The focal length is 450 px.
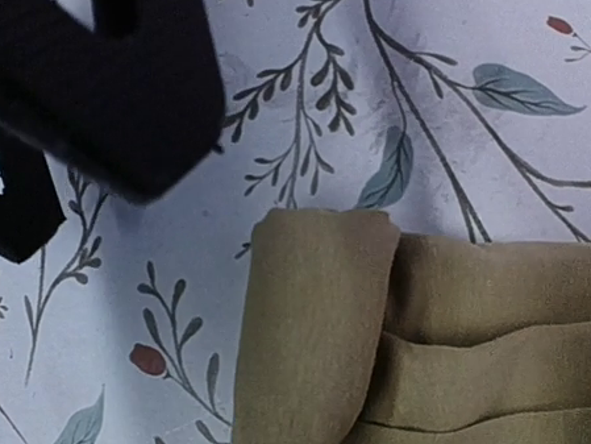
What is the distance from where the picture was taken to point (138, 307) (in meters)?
0.11

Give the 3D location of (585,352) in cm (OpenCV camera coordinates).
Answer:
(6.5, 2.7, 8.2)

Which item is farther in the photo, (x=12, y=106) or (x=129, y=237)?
(x=129, y=237)

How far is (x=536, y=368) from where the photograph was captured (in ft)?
0.27

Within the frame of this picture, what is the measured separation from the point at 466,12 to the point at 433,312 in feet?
0.28

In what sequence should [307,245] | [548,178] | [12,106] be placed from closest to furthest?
1. [12,106]
2. [307,245]
3. [548,178]

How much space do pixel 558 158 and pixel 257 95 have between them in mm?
81

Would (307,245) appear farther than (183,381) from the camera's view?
No

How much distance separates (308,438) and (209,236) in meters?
0.06

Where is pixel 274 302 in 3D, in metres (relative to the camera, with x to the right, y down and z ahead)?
(-0.004, 0.015, 0.080)

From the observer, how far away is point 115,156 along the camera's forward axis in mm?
37

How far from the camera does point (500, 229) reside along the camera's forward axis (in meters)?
0.10

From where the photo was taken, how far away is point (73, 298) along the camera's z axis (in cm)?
11.3

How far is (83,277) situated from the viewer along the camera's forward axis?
113 millimetres

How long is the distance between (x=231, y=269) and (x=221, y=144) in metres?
0.03

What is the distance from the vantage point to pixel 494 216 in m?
0.10

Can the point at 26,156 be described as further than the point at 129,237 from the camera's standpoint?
No

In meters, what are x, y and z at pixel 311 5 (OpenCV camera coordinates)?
(0.005, -0.063, 0.121)

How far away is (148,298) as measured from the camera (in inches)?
4.30

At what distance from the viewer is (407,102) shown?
4.34 inches

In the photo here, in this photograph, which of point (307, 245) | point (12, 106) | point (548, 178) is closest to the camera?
point (12, 106)

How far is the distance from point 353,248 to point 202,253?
4.6 centimetres

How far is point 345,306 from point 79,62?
0.06m
